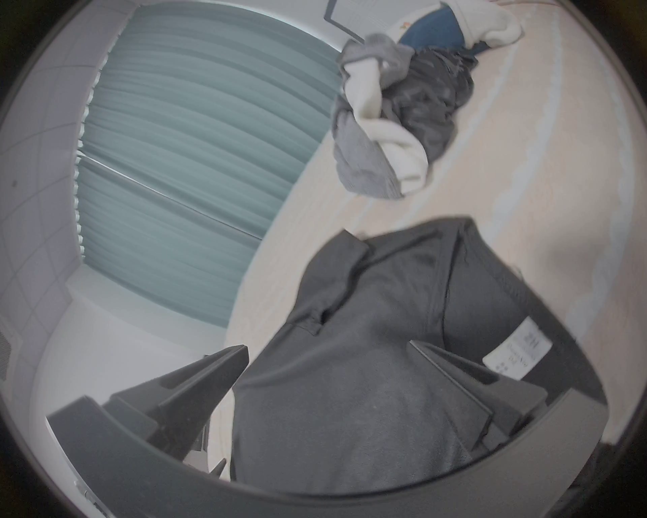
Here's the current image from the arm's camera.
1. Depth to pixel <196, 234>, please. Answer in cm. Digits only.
145.6
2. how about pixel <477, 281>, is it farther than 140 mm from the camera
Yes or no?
no
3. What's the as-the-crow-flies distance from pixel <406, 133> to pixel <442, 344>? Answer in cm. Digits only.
17.9
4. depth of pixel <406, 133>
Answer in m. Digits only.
0.135
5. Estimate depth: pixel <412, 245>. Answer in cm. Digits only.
14.0
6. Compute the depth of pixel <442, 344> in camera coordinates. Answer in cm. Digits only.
8.5
